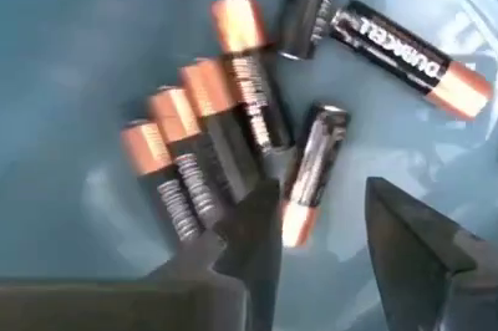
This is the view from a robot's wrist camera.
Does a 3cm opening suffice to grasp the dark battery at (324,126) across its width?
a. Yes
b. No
a. Yes

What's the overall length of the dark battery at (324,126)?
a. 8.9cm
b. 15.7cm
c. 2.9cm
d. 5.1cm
d. 5.1cm

